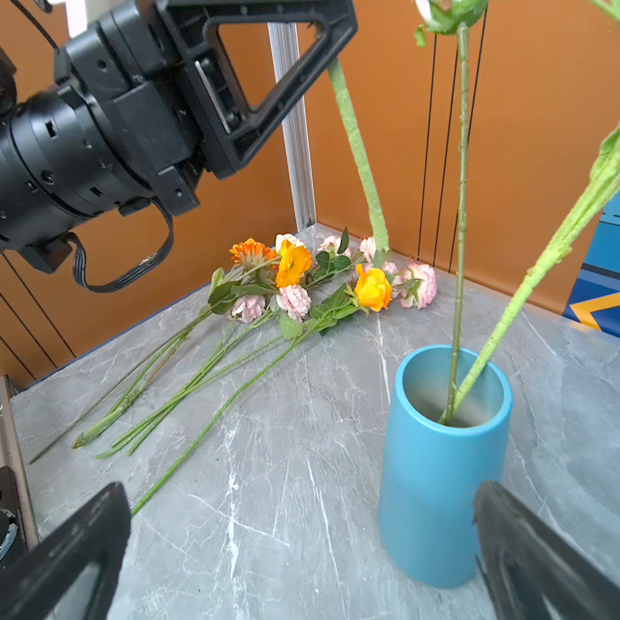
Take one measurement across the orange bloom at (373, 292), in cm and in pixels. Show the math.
Real size ≈ 6.6 cm
Opposite edges: (372, 309), (375, 267)
Apparent size = √((375 - 372)² + (309 - 267)²) = 42 px
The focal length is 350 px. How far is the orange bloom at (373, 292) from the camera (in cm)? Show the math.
Distance = focal length · real size / apparent size = 350 · 6.6 / 42 = 55.0 cm
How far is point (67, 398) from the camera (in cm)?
56.6
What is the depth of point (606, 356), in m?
0.488
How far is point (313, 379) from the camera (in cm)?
52.8
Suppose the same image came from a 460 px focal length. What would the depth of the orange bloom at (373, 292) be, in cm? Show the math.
Distance = focal length · real size / apparent size = 460 · 6.6 / 42 = 72.3 cm
